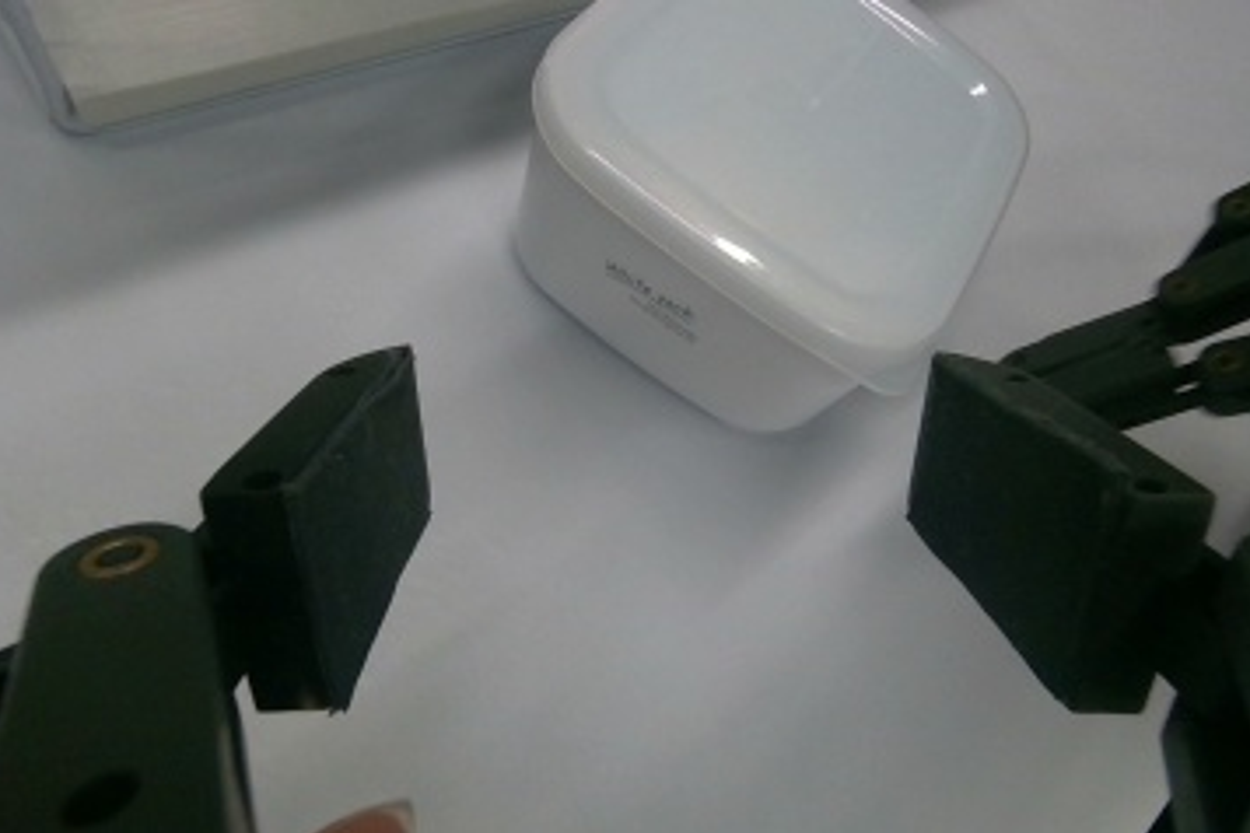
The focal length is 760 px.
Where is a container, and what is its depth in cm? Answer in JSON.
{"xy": [779, 194], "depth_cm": 16.8}
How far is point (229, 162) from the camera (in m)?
0.20
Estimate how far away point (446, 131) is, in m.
0.23
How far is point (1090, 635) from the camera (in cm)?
7.8
